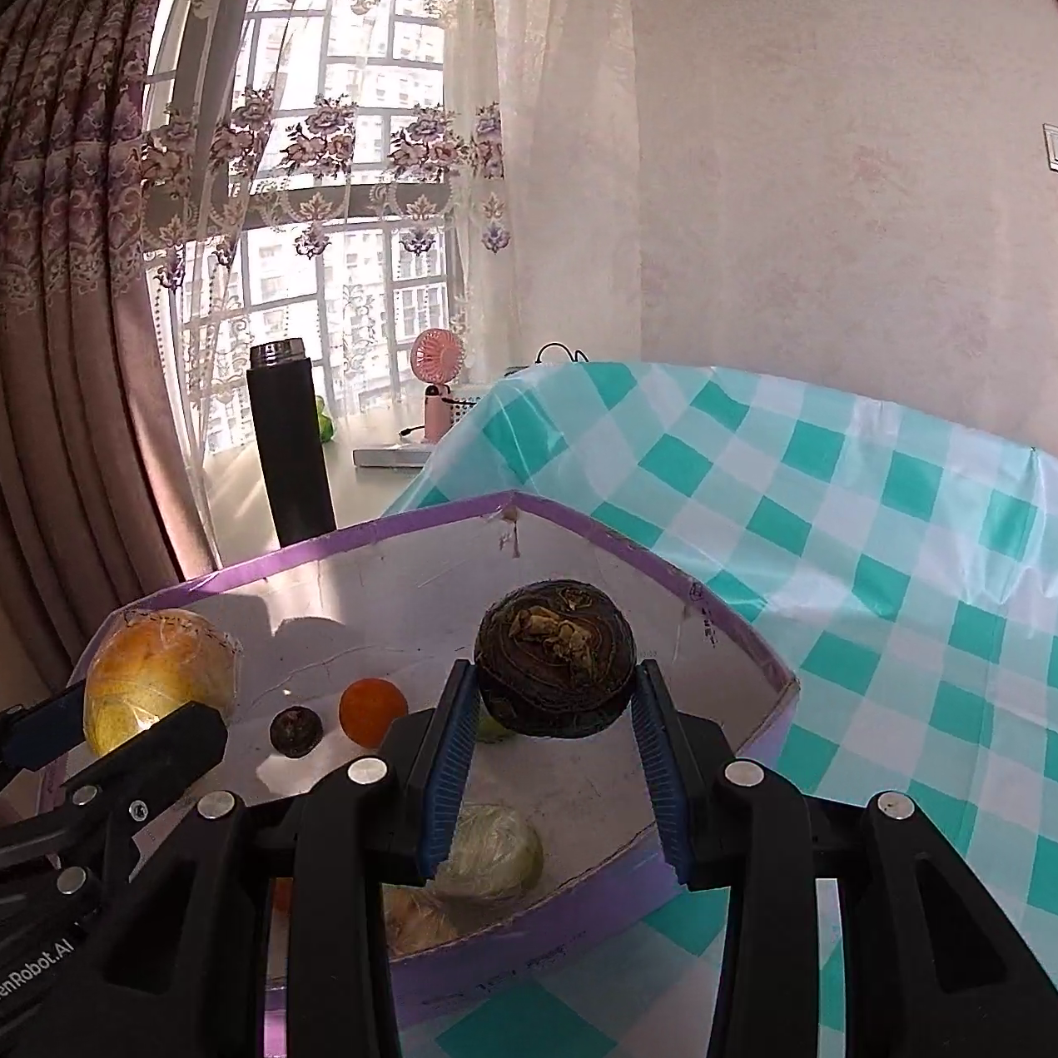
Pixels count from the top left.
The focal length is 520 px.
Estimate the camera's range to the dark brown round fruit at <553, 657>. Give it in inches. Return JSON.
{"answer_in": 4.4}
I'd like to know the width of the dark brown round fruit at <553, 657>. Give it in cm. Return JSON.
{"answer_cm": 3.8}
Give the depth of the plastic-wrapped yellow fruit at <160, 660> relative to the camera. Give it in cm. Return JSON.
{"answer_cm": 11.0}
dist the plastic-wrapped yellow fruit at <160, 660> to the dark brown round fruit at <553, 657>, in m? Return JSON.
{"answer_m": 0.110}
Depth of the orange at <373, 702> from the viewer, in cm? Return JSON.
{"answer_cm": 29.4}
